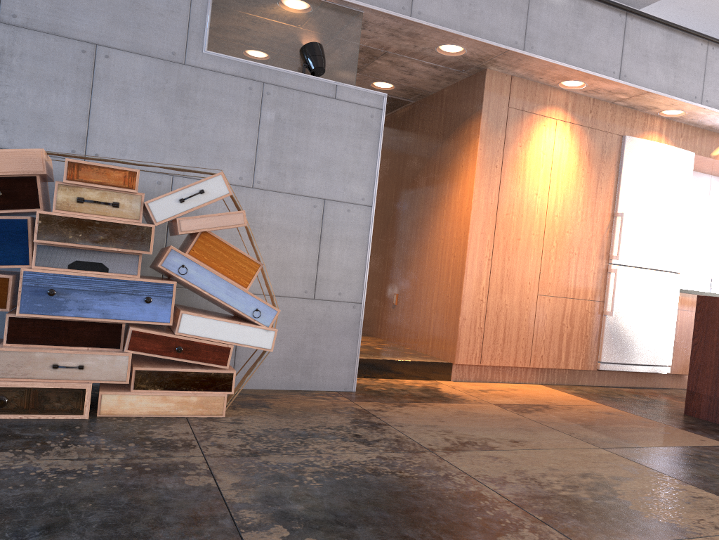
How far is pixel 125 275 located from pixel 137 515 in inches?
59.7

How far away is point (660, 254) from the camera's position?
6.19 metres

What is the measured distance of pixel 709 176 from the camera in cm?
728

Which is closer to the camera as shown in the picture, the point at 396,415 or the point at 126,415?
the point at 126,415

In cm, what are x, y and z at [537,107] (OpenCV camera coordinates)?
(136, -157, 557)

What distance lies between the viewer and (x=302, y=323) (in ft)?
14.1

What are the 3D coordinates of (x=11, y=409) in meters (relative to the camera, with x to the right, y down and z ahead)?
(-1.74, 0.59, 2.89)

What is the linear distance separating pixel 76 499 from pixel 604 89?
521 cm

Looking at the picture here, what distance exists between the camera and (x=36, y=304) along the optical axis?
117 inches

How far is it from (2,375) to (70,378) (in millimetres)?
287

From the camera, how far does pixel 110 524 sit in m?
1.90

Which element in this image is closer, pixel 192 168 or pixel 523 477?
pixel 523 477

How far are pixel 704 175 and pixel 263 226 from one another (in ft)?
18.3

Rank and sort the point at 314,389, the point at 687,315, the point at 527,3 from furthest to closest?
the point at 687,315 > the point at 527,3 > the point at 314,389

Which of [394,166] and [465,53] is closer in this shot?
[465,53]

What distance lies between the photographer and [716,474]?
325cm

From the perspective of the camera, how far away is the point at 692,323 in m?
6.53

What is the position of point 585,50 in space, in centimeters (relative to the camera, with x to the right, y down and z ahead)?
(166, -193, 515)

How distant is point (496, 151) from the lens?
5.42 m

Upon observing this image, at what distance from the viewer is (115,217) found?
3.08 metres

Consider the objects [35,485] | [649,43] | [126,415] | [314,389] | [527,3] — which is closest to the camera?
[35,485]

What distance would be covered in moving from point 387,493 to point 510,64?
13.0 feet

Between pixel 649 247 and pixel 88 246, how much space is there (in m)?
5.11
